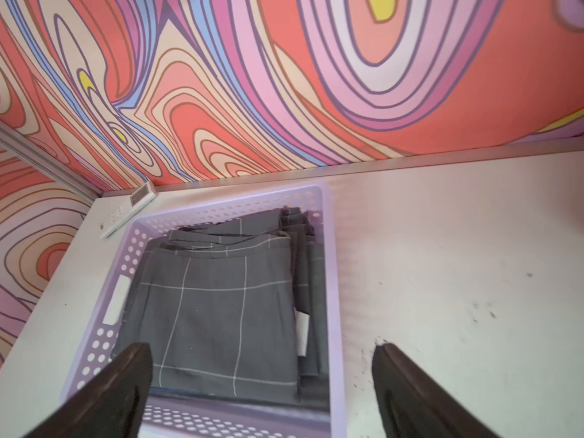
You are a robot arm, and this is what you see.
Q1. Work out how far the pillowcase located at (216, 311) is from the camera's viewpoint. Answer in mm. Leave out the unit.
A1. 309

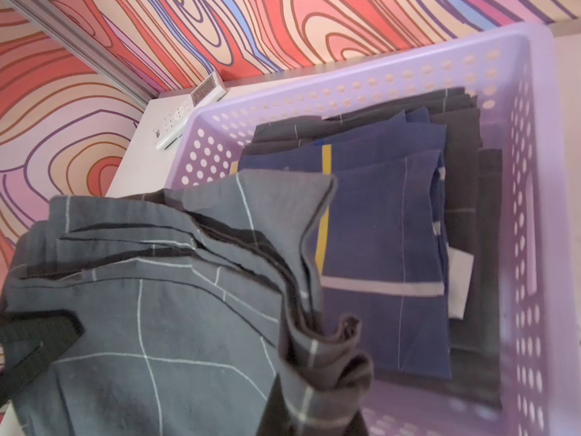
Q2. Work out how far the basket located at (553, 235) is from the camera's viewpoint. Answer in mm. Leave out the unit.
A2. 128

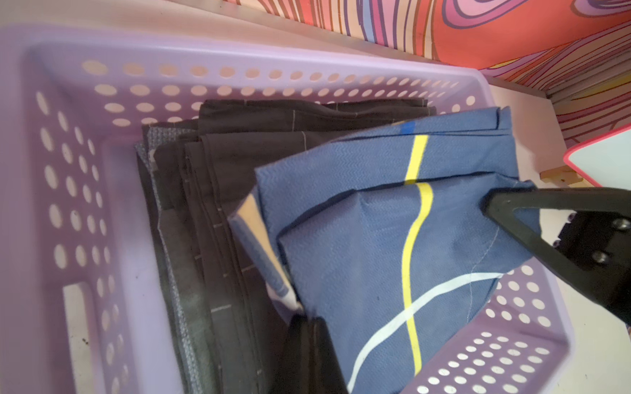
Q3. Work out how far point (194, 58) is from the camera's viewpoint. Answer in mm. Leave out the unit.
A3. 120

